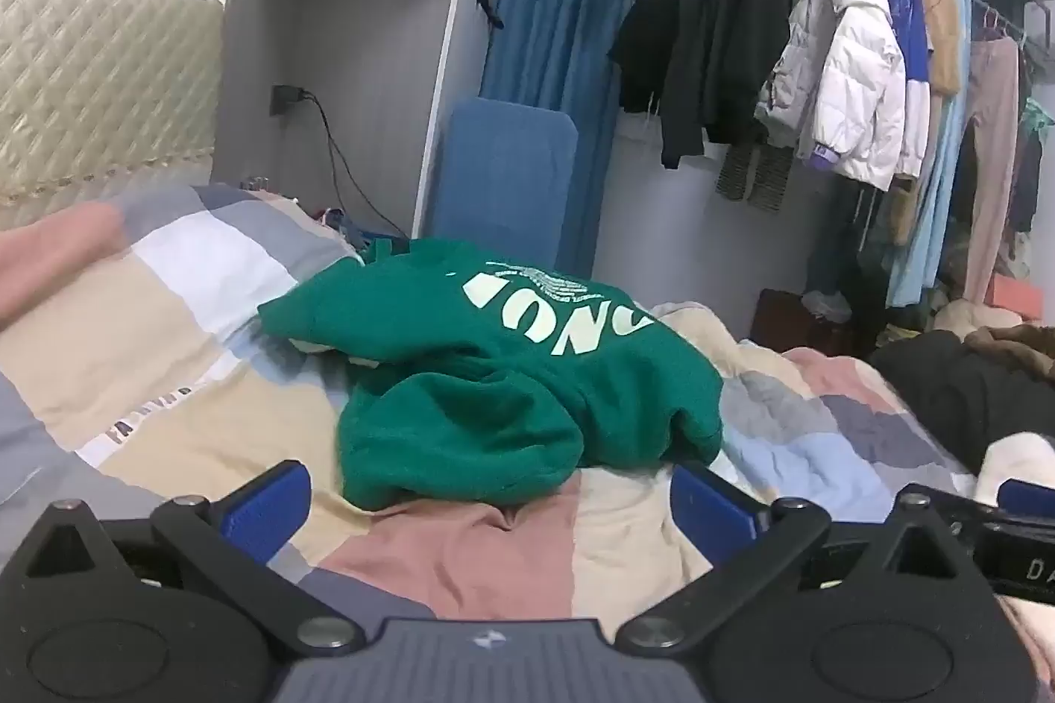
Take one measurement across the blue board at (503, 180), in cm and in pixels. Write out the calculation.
True size ≈ 42.9 cm
Opposite edges: (435, 167), (568, 193)
Apparent size = sqrt((568 - 435)^2 + (193 - 167)^2) = 136 px
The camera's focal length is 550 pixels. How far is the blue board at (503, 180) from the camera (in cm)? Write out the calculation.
Depth = focal length * true size / apparent size = 550 * 42.9 / 136 = 173.5 cm
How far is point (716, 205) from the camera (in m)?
2.403
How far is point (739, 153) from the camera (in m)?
2.131
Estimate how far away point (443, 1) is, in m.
1.488
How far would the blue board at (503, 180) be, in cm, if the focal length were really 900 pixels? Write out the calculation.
Depth = focal length * true size / apparent size = 900 * 42.9 / 136 = 283.9 cm
